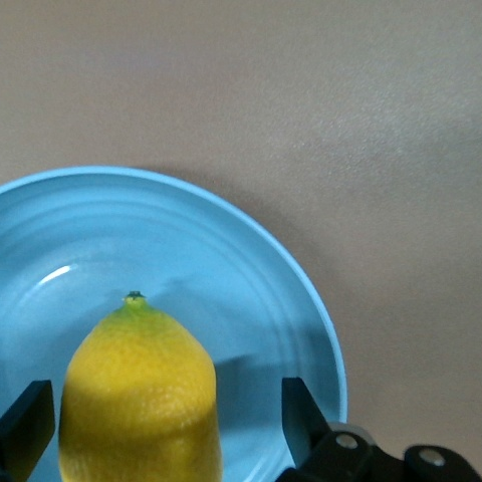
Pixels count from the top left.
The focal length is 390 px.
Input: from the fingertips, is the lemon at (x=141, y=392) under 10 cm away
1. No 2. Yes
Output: 2. Yes
